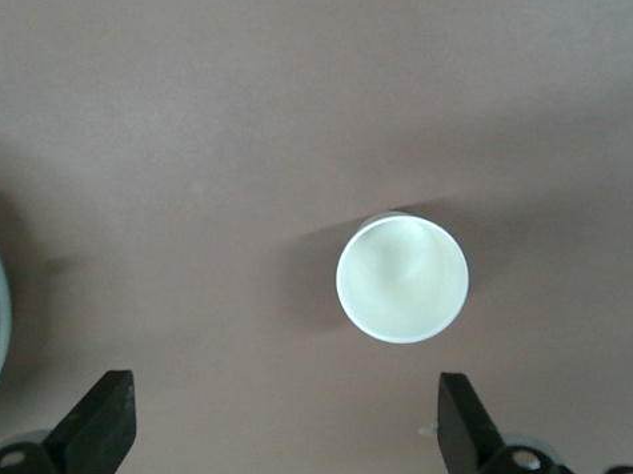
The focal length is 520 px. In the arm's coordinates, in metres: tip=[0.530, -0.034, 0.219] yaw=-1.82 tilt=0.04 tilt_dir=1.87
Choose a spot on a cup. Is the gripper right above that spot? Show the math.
Cup: at (401, 276)
Where the gripper would land: (316, 255)
Error right in the image ≈ 0.063 m
Error up in the image ≈ -0.015 m
Image right, in the arm's axes = (cos(yaw), sin(yaw)) = (cos(-1.82), sin(-1.82)) = (-0.247, -0.969)
Image up, in the arm's axes = (-sin(yaw), cos(yaw)) = (0.969, -0.247)
Move = error right · image right + error up · image up = 0.063 · (-0.247, -0.969) + (-0.015) · (0.969, -0.247) = (-0.030, -0.057) m
New position = tip + move = (0.530, -0.034) + (-0.030, -0.057) = (0.500, -0.091) m
Length of the move = √((-0.030)² + (-0.057)²) = 0.064 m
Lined up (within 0.02 m)? 0.064 ≥ 0.02, so no
